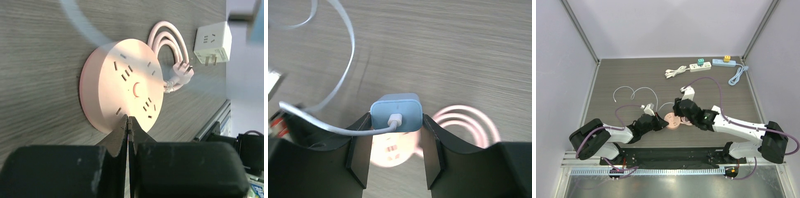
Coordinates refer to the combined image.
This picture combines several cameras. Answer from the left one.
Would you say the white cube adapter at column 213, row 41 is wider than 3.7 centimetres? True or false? true
